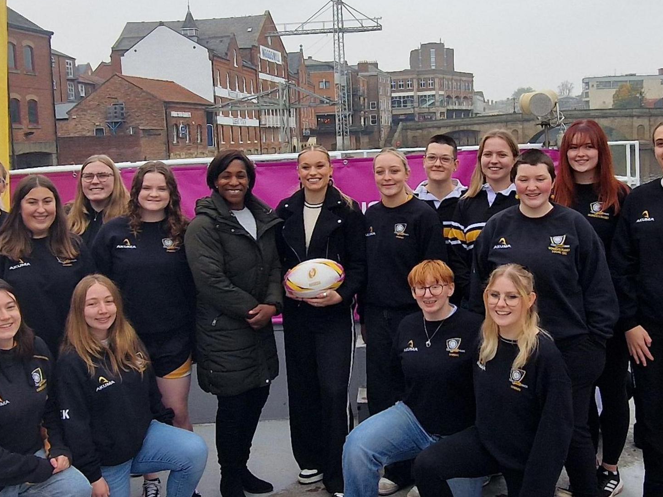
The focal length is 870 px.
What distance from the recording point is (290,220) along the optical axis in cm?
440

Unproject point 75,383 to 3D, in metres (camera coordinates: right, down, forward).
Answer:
(-1.13, 0.60, 3.81)

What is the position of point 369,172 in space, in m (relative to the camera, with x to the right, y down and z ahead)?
(0.32, -0.65, 7.56)

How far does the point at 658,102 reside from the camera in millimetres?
80720

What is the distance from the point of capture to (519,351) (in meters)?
3.48

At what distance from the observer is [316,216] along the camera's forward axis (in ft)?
14.2

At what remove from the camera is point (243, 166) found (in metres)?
4.18

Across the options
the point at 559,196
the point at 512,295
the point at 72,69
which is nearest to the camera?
the point at 512,295

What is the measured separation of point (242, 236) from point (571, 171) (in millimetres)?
1603

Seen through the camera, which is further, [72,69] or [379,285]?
[72,69]

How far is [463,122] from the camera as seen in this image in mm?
54828

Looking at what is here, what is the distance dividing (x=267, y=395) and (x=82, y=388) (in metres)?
1.28

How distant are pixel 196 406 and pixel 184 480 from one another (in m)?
2.08

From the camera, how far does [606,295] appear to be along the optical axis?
3.78 m

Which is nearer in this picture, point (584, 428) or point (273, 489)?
point (584, 428)

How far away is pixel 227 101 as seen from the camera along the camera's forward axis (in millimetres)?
65865

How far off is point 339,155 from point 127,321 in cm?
379

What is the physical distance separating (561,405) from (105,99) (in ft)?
161

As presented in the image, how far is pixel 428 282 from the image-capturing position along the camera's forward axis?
12.0 ft

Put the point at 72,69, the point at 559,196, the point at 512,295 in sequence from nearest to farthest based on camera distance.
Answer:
1. the point at 512,295
2. the point at 559,196
3. the point at 72,69

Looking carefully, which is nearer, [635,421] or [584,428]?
[584,428]

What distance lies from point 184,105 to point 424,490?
49941mm

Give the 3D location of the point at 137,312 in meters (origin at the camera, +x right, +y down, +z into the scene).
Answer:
(-0.95, 0.31, 4.22)
